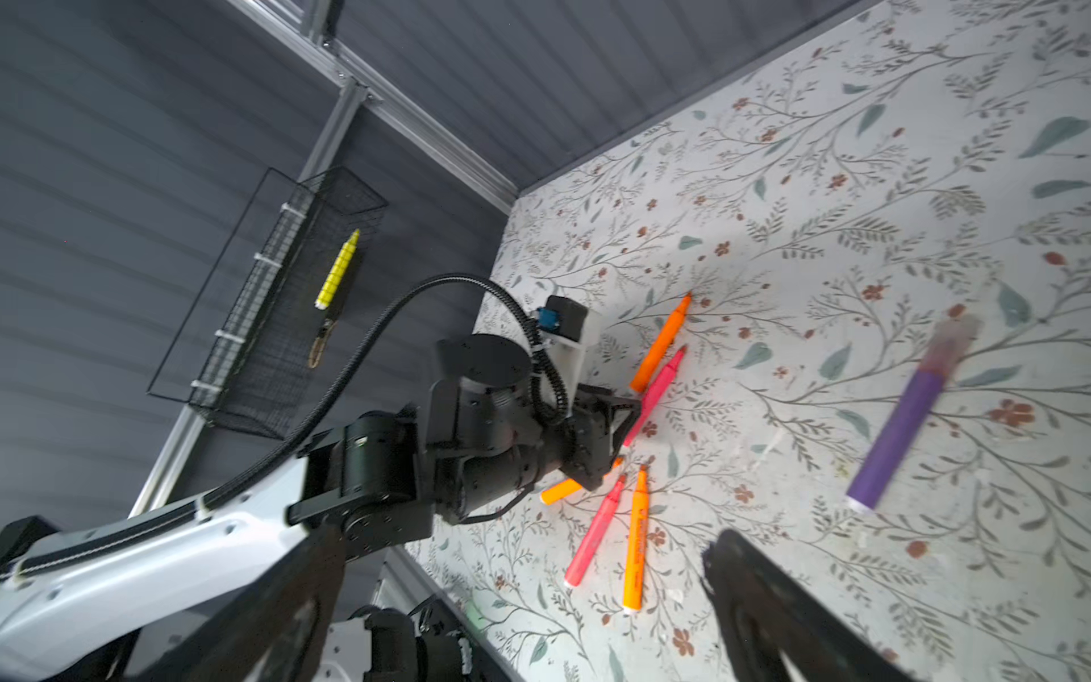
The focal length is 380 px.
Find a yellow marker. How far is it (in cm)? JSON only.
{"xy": [346, 252], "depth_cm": 55.8}
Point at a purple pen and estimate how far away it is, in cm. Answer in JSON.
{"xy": [956, 332], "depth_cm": 25.6}
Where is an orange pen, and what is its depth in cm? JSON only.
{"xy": [665, 339], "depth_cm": 41.7}
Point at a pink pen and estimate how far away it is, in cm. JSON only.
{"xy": [604, 515], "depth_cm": 39.4}
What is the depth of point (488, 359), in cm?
25.8
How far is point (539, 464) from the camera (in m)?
0.307
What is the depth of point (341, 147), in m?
0.709
